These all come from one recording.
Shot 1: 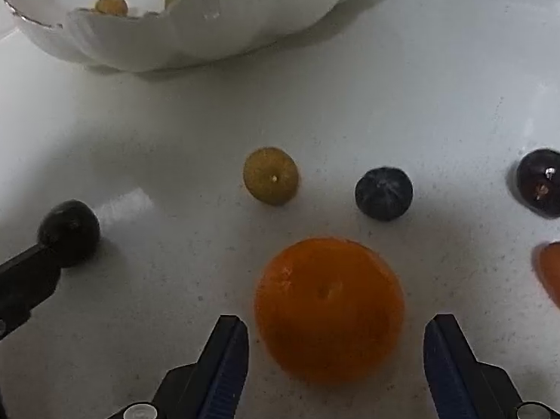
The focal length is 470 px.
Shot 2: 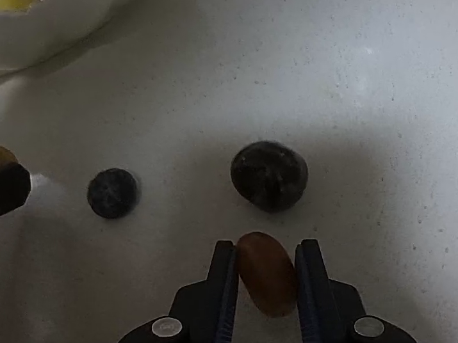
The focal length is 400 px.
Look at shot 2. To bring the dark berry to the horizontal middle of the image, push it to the right.
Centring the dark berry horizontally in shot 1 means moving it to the left.
